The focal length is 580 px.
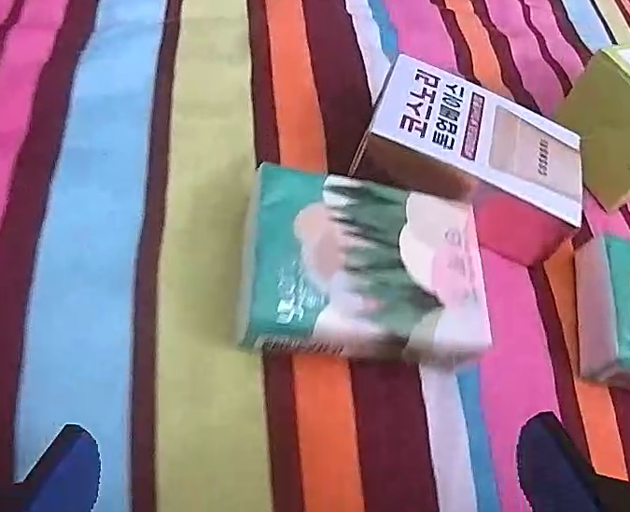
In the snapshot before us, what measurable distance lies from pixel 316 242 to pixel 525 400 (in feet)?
0.281

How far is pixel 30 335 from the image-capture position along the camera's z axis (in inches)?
5.65

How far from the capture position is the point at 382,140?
0.175m

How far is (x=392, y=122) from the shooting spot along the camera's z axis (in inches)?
6.96

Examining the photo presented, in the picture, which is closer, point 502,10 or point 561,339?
point 561,339

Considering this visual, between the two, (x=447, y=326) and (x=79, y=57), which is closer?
(x=447, y=326)

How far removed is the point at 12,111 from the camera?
0.178m

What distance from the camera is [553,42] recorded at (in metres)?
0.290

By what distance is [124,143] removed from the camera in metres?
0.183

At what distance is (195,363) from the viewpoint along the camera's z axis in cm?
15.3

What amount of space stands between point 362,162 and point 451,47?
0.367ft

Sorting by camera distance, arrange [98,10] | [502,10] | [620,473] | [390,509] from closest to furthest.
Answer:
[390,509] < [620,473] < [98,10] < [502,10]

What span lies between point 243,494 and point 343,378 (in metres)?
0.044

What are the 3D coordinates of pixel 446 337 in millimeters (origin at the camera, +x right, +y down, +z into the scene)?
(36, 22, 152)

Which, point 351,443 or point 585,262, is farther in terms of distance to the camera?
point 585,262

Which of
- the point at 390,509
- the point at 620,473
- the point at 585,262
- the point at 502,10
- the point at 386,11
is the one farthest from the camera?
the point at 502,10

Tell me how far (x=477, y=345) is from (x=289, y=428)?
5.7cm

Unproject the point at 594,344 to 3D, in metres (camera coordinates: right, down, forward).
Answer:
(0.095, 0.029, 0.178)

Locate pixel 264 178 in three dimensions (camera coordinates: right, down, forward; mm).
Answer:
(-14, -22, 161)

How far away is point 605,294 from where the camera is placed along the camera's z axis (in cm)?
17.9

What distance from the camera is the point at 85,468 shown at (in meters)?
0.098

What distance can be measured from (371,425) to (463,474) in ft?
0.104

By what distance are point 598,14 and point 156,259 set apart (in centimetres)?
33.9
